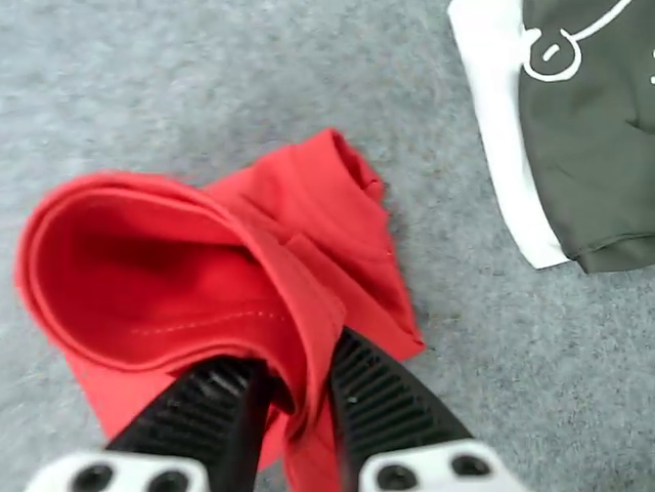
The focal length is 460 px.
> What distance separates the surface at (213,431) from the surface at (399,267)? Use a full sentence.
A straight line from the surface at (213,431) to the surface at (399,267) would be 6.7 inches long.
> Which has the lower depth value, the surface at (381,316) or the surface at (213,431)? Use a full sentence.
For the surface at (381,316) versus the surface at (213,431), closer to the camera is the surface at (213,431).
> how far is it the surface at (350,195) to the surface at (584,83)
Use a full sentence.
A string stretched from the surface at (350,195) to the surface at (584,83) would measure 5.1 inches.
> Compare the depth of the surface at (399,267) and the surface at (350,195); which is closer to the camera? Use a full sentence.
Looking at the surface at (399,267) and the surface at (350,195), what sits nearer the lens is the surface at (350,195).
> Find the depth of the surface at (516,192). Use a full sentence.
The depth at the surface at (516,192) is 9.3 inches.
> Depth of the surface at (586,320) from the viewer? Use a full sentence.
The surface at (586,320) has a depth from the camera of 9.9 inches.
